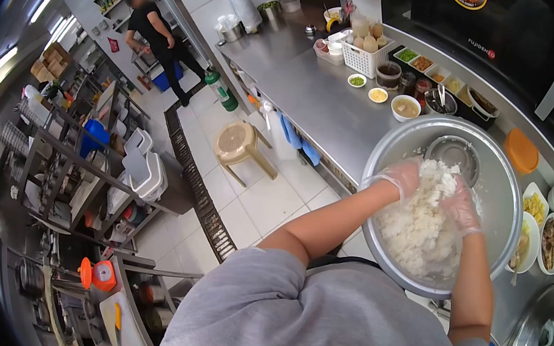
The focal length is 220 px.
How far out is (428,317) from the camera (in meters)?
0.18

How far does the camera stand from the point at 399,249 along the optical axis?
0.41 m

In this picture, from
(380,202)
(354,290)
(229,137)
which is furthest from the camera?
(229,137)

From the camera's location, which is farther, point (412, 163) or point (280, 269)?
point (412, 163)

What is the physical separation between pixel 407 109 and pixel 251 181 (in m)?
1.39

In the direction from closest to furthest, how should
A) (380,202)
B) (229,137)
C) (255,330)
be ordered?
(255,330) < (380,202) < (229,137)

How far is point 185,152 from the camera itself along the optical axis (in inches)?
87.70

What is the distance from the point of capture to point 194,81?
9.293ft

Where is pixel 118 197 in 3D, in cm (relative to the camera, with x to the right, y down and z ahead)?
(-137.1, 21.8, 149.5)

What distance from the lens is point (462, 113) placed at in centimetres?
49.0

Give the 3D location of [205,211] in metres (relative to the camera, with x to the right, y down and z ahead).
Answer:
(-0.638, 0.342, 1.830)

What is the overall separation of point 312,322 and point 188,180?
212.1cm

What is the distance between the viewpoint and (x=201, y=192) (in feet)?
6.39

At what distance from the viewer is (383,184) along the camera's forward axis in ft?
1.21

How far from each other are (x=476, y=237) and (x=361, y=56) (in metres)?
0.73

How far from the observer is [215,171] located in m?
2.00

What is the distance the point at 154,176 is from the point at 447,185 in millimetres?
1661

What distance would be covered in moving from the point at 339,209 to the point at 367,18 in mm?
783

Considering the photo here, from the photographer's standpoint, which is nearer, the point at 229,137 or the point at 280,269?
the point at 280,269

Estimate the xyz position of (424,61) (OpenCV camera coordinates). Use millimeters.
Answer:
(561, -434, 613)

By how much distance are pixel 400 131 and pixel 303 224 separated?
0.33 meters

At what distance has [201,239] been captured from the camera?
5.634 feet

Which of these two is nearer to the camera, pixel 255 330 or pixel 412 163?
pixel 255 330
